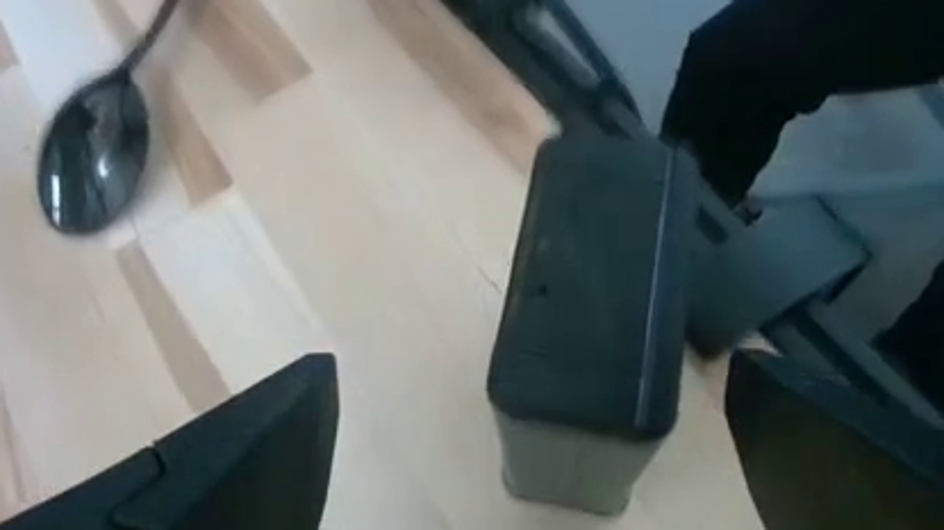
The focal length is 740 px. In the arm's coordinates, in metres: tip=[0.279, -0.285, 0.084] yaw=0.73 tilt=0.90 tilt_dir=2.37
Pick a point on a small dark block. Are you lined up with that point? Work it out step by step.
Small dark block: at (592, 319)
Going straight down, the gripper lands at: (546, 392)
Gap right in the image ≈ 0.009 m
Gap up in the image ≈ 0.013 m
Image right, in the arm's axes = (cos(yaw), sin(yaw)) = (cos(0.73), sin(0.73)) = (0.745, 0.667)
Image up, in the arm's axes = (-sin(yaw), cos(yaw)) = (-0.667, 0.745)
Move = gap right * image right + gap up * image up = 0.009 * (0.745, 0.667) + 0.013 * (-0.667, 0.745) = (-0.002, 0.016) m
Target = tip + move = (0.279, -0.285) + (-0.002, 0.016) = (0.277, -0.269) m
Length of the move = sqrt((-0.002)^2 + 0.016^2) = 0.016 m
Lined up (within 0.02 m)? 0.016 < 0.02, so yes
